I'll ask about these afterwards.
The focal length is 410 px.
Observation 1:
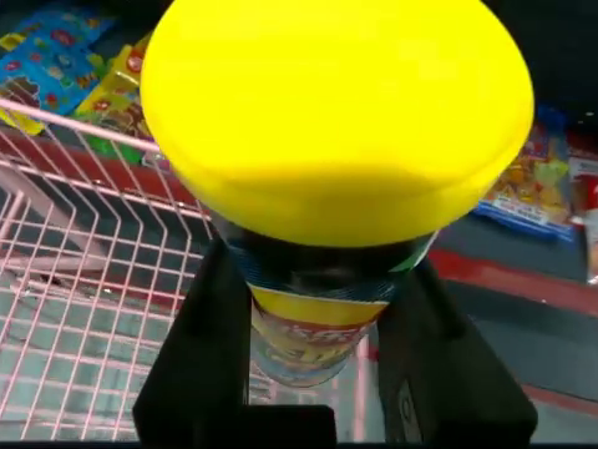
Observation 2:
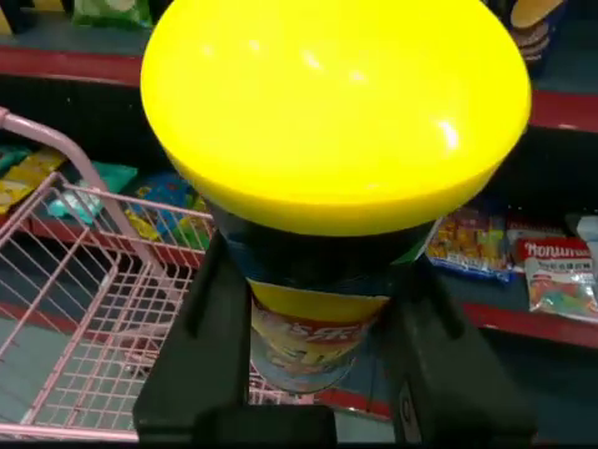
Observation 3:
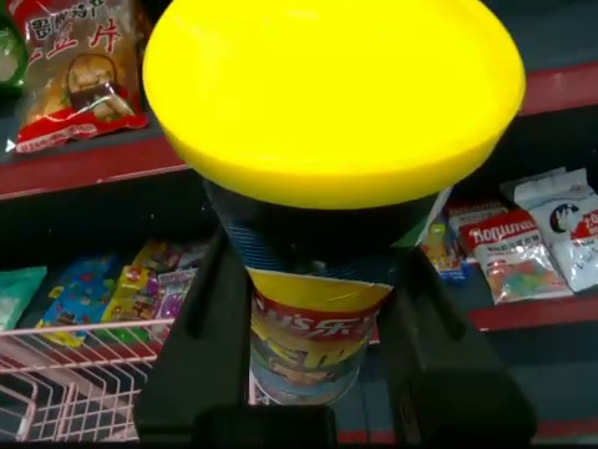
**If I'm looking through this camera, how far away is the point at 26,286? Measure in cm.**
90.5 cm.

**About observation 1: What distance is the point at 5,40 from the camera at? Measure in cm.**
57.9 cm.

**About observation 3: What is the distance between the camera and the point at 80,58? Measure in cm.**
48.2 cm.

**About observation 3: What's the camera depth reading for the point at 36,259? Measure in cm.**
97.0 cm.

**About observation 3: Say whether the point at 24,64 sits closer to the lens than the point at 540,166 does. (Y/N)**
Y.

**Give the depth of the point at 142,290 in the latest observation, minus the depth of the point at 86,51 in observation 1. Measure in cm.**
24.0 cm.

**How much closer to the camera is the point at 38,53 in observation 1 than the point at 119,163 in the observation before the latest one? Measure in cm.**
58.2 cm.

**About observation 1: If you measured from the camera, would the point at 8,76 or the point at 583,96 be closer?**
The point at 8,76.

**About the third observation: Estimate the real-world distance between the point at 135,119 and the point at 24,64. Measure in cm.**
28.8 cm.

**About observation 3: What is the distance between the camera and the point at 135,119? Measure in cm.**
46.6 cm.

